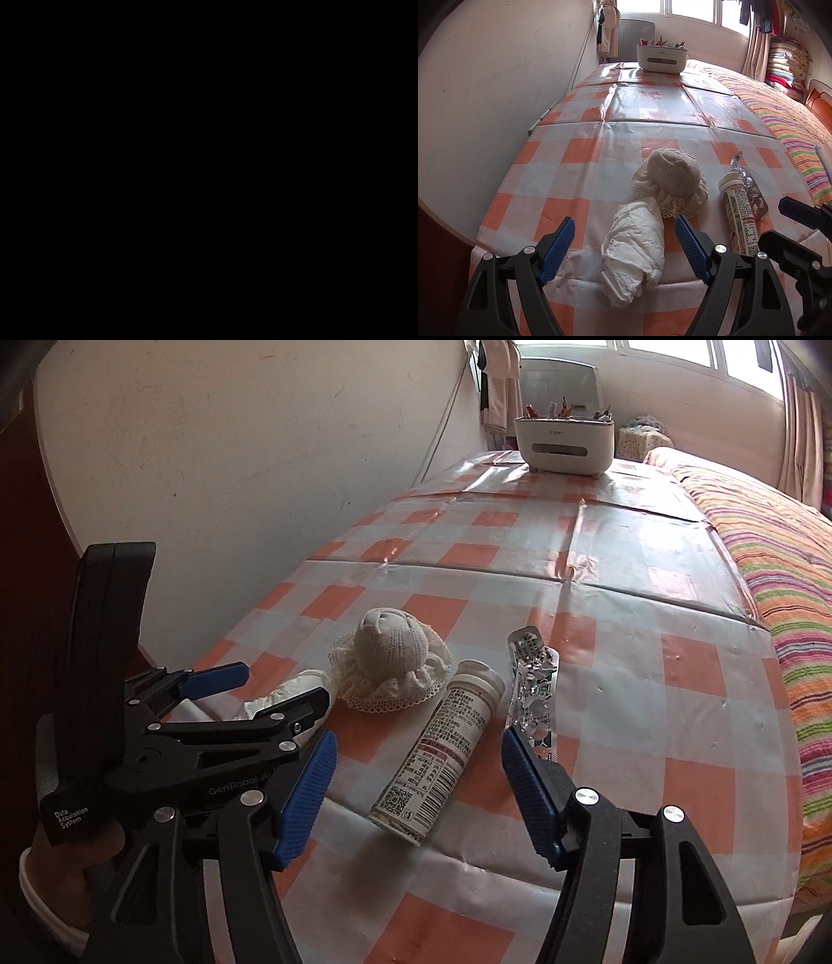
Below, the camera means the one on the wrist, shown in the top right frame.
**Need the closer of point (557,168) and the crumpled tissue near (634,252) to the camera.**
the crumpled tissue near (634,252)

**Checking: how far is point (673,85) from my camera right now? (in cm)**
~42.3 cm

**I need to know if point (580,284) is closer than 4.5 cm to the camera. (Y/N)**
N

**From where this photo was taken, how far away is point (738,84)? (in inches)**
~22.2 in

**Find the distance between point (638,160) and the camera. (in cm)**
~20.8 cm

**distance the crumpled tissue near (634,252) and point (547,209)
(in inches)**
~4.5 in

